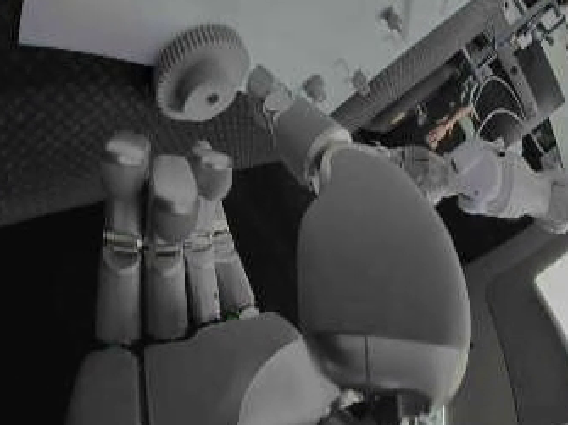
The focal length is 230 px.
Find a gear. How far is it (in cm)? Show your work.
Pixel: (200, 68)
Edge pixels: (161, 111), (239, 33)
Size in pixels = sqrt((239 - 161)**2 + (111 - 33)**2) = 110 px
Physical size ~ 5.9 cm
Depth = focal length * physical size / size in pixels = 230 * 5.9 / 110 = 12.3 cm
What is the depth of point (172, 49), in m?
0.108
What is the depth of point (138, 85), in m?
0.127
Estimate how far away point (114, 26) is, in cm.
8.2
